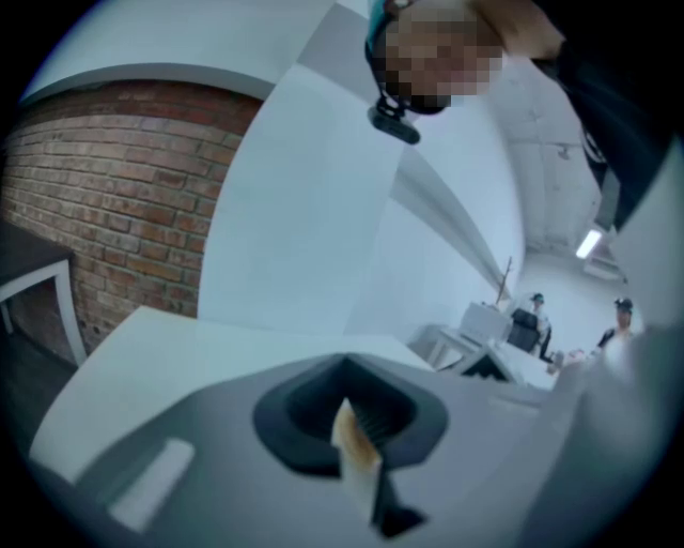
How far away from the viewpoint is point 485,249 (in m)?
1.122

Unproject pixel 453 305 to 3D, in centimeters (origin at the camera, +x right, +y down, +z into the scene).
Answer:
(98.1, 28.7, 125.6)

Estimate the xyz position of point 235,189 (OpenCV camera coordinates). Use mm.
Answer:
(-223, -173, 277)

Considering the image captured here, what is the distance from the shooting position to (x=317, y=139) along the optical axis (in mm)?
315

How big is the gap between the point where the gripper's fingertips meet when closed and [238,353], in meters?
0.285

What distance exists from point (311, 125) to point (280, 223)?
24.9 cm

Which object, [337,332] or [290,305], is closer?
[290,305]

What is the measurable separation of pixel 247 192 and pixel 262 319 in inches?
11.65

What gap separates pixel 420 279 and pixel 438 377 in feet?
3.048

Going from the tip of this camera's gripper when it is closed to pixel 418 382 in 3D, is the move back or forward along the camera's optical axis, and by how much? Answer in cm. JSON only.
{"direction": "back", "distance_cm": 4.6}

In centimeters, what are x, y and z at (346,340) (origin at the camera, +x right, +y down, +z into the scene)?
(1.1, 20.5, 46.8)

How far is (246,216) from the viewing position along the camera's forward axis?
0.988 ft

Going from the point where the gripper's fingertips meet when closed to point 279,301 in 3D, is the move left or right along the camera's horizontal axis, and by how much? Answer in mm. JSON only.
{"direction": "left", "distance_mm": 164}

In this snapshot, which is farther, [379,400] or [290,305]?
[290,305]

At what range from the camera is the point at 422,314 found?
3.348 feet

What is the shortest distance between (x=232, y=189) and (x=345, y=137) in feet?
0.983

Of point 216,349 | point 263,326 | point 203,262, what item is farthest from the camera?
point 263,326

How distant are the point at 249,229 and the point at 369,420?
36.7 cm

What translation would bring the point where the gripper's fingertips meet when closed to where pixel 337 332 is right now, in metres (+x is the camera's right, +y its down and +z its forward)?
(-0.026, 0.128, 0.368)

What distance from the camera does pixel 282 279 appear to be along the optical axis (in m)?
0.370

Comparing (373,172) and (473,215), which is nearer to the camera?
(373,172)

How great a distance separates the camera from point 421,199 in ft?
2.438

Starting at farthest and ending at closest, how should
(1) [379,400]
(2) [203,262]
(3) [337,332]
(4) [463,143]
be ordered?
(4) [463,143]
(3) [337,332]
(2) [203,262]
(1) [379,400]

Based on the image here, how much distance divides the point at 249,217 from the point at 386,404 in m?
0.373

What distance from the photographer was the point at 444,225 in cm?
88.9

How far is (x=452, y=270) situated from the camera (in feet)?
3.539

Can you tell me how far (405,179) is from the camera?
0.666m
